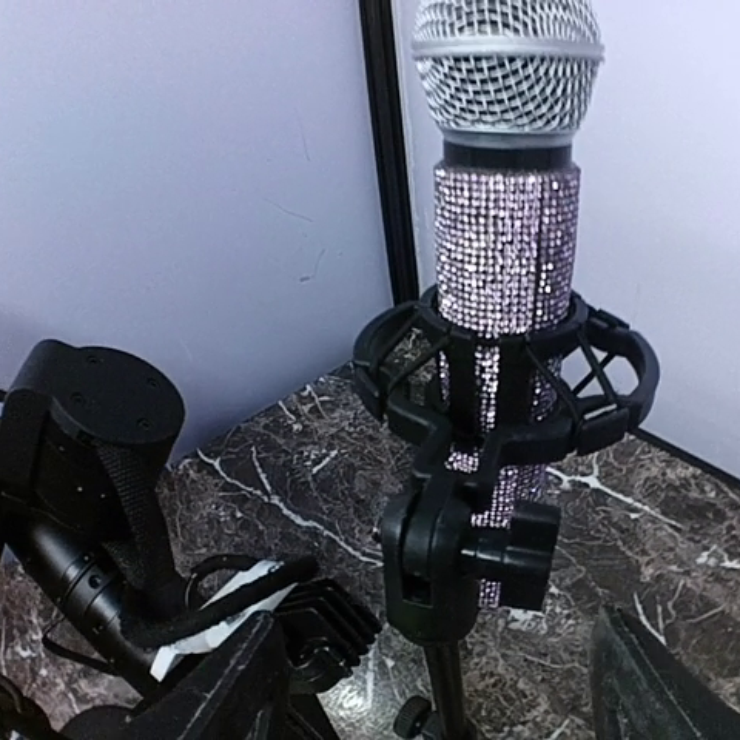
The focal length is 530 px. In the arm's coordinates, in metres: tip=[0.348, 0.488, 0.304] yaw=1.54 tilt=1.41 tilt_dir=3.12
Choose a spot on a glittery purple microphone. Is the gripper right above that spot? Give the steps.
Glittery purple microphone: pixel (507, 68)
Going straight down, the gripper lands: below the picture
Offset right in the picture ≈ 0.020 m
Offset up in the picture ≈ 0.081 m
Picture right, in the arm's axes = (cos(yaw), sin(yaw)) = (cos(1.54), sin(1.54)) = (0.031, 1.000)
Picture up, in the arm's axes = (-sin(yaw), cos(yaw)) = (-1.000, 0.031)
Move = offset right * picture right + offset up * picture up = 0.020 * (0.031, 1.000) + 0.081 * (-1.000, 0.031) = (-0.080, 0.023) m
Target = tip + move = (0.348, 0.488) + (-0.080, 0.023) = (0.268, 0.511) m
Length of the move = sqrt((-0.080)^2 + 0.023^2) = 0.083 m
Lined up (within 0.02 m)? 0.083 >= 0.02, so no
